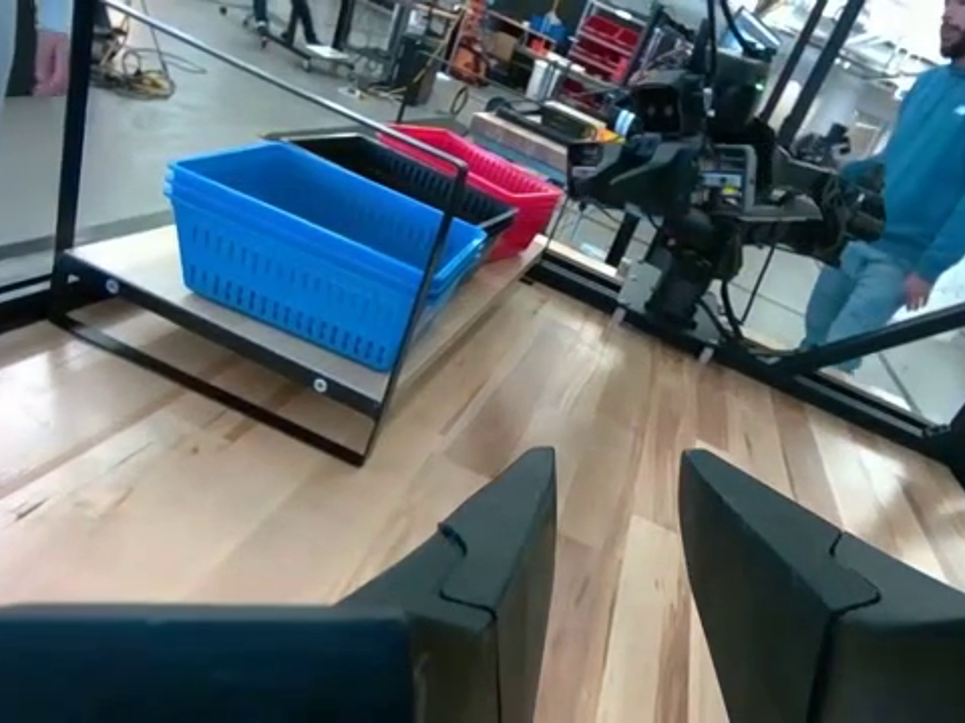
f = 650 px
Q: Range to the blue basket at (308,242), in cm?
A: 34.8
Q: Camera view: the blue basket at (308,242) left or right of the gripper?
A: left
